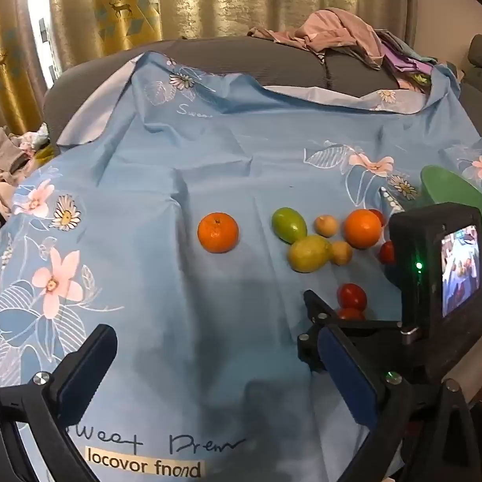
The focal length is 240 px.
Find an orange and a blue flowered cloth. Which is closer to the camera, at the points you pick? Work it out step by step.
Orange: pixel (218, 230), depth ≈ 23.3 cm
Blue flowered cloth: pixel (207, 406), depth ≈ 15.6 cm
Compare the depths: 15.6 < 23.3
Closer to the camera: blue flowered cloth
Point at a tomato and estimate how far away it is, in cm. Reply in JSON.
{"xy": [352, 296], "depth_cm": 19.2}
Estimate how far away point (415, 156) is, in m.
0.400
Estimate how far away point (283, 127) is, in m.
0.441
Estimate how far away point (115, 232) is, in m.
0.271
